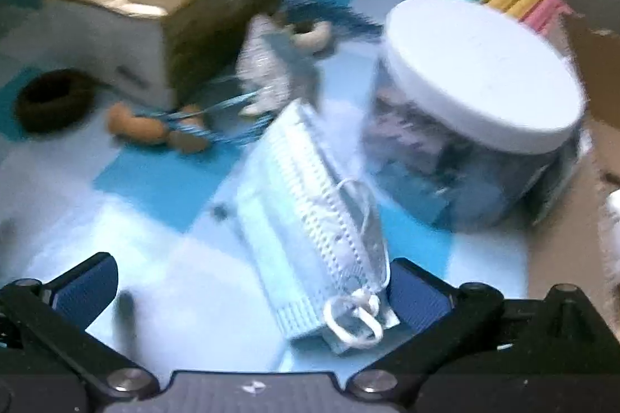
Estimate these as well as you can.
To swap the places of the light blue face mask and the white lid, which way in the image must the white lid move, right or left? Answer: left
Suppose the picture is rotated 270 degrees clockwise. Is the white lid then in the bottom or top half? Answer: top
